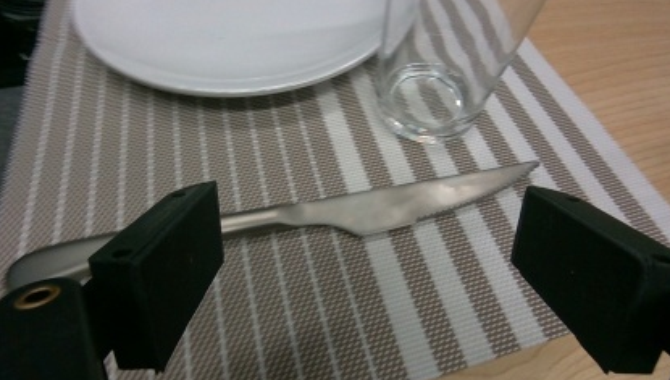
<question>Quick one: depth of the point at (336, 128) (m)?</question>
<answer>0.185</answer>
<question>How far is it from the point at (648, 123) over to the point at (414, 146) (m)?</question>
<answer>0.140</answer>
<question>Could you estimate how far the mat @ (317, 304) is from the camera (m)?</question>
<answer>0.137</answer>
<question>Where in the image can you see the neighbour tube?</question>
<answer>Not found</answer>
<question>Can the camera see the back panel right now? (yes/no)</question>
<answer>No</answer>
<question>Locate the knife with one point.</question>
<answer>(373, 209)</answer>
